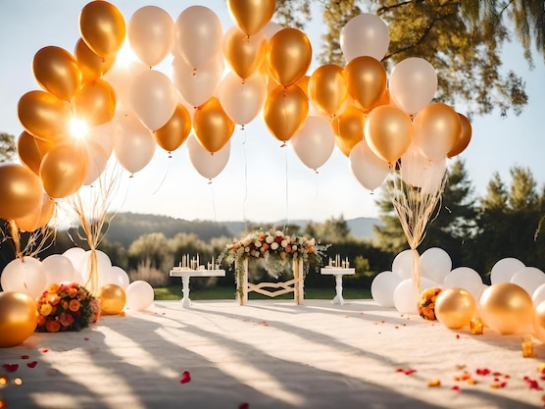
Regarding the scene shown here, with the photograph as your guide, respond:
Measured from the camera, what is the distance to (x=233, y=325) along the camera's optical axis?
244 inches

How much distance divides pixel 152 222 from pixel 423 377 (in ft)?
43.6

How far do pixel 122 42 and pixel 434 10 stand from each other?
599 cm

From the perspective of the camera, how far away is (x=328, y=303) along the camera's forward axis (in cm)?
906

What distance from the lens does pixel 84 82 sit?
17.3 feet

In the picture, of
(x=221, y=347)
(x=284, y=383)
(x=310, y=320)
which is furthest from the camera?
(x=310, y=320)

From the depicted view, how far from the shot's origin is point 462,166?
15.9 metres

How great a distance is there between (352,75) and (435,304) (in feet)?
9.16

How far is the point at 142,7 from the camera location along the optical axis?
5.10m

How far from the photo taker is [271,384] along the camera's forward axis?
3.33m

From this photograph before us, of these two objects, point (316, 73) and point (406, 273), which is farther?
point (406, 273)

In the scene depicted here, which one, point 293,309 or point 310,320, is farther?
point 293,309

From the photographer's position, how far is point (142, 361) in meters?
4.11

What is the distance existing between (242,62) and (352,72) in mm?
1139

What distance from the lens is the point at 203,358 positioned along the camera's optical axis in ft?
13.7

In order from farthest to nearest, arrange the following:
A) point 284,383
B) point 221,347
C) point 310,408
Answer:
point 221,347 → point 284,383 → point 310,408

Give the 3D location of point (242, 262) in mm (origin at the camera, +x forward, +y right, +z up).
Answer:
(8483, -504, -978)

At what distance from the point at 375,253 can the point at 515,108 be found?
5.57 meters

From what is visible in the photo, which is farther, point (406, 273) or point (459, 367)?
point (406, 273)

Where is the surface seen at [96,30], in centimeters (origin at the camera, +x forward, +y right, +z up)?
(484, -168, 166)

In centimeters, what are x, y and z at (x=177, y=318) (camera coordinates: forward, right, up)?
(693, -130, -157)

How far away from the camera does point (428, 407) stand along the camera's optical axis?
9.28 ft

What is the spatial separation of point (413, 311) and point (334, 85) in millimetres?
3486
